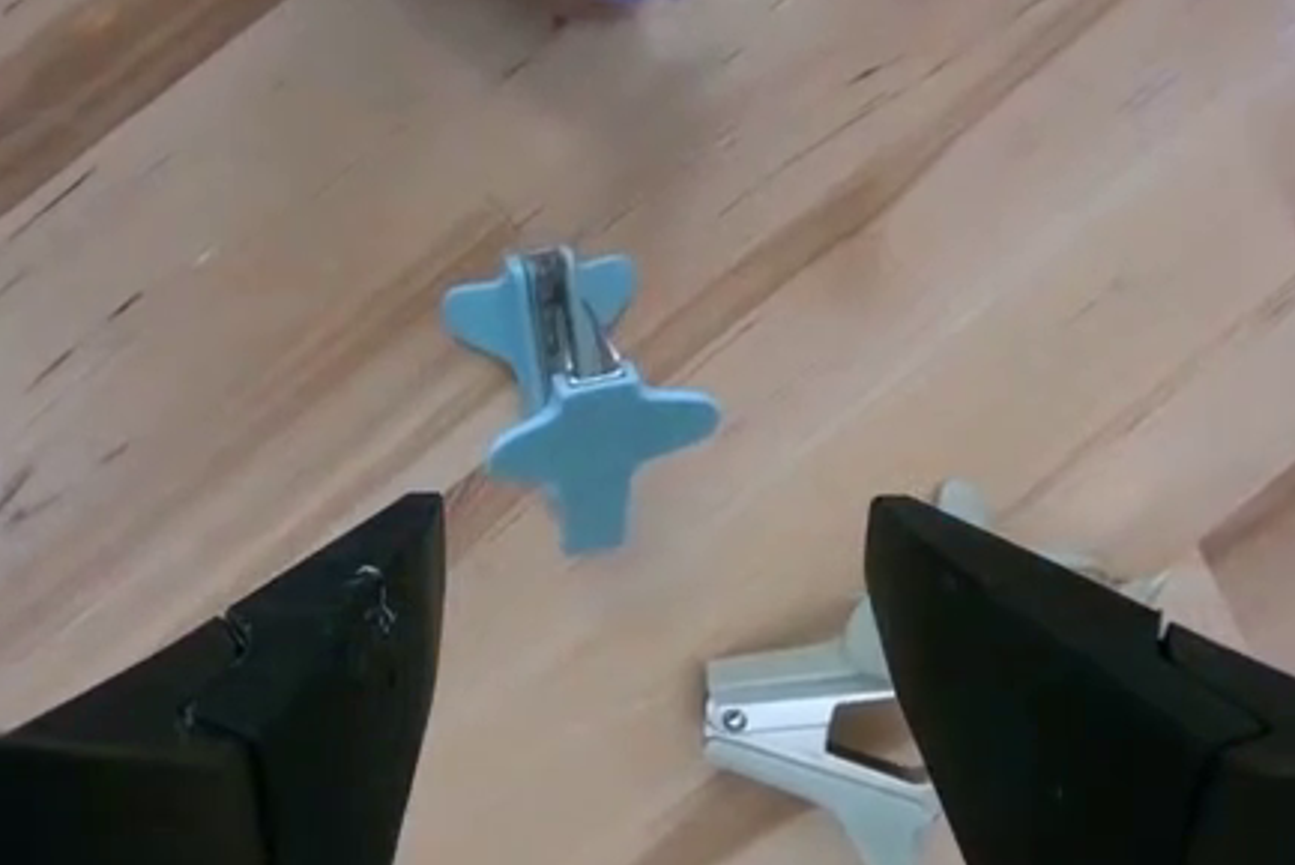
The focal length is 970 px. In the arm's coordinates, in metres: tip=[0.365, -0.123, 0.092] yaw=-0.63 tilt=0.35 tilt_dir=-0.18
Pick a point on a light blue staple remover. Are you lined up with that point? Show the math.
Light blue staple remover: at (530, 318)
Spot straight below the gripper: (544, 445)
Offset right in the picture ≈ 0.007 m
Offset up in the picture ≈ 0.015 m
Picture right, in the arm's axes = (cos(yaw), sin(yaw)) = (cos(-0.63), sin(-0.63)) = (0.808, -0.589)
Picture up, in the arm's axes = (-sin(yaw), cos(yaw)) = (0.589, 0.808)
Move = offset right * picture right + offset up * picture up = 0.007 * (0.808, -0.589) + 0.015 * (0.589, 0.808) = (0.014, 0.008) m
New position = tip + move = (0.365, -0.123) + (0.014, 0.008) = (0.379, -0.115) m
Distance to move = sqrt(0.014^2 + 0.008^2) = 0.016 m
Lined up (within 0.02 m)? 0.016 < 0.02, so yes
